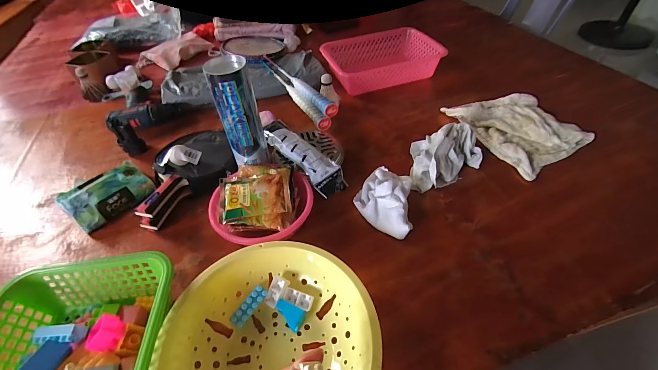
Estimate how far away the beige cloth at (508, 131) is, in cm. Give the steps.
Endpoints: (440, 109), (595, 136)
True size ≈ 34.2 cm
Size in pixels = √((595 - 440)² + (136 - 109)²) = 157 px
Focal length ≈ 300 px
Depth = focal length · true size / size in pixels = 300 · 34.2 / 157 = 65.4 cm
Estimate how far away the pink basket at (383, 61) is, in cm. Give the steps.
Endpoints: (332, 71), (446, 49)
True size ≈ 33.7 cm
Size in pixels = √((446 - 332)² + (71 - 49)²) = 116 px
Depth = focal length · true size / size in pixels = 300 · 33.7 / 116 = 87.2 cm
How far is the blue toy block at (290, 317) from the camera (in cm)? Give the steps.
Endpoints: (275, 307), (303, 322)
True size ≈ 4.3 cm
Size in pixels = √((303 - 275)² + (322 - 307)²) = 32 px
Depth = focal length · true size / size in pixels = 300 · 4.3 / 32 = 40.3 cm
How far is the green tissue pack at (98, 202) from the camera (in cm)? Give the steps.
Endpoints: (69, 216), (143, 173)
True size ≈ 15.9 cm
Size in pixels = √((143 - 69)² + (216 - 173)²) = 86 px
Depth = focal length · true size / size in pixels = 300 · 15.9 / 86 = 55.5 cm
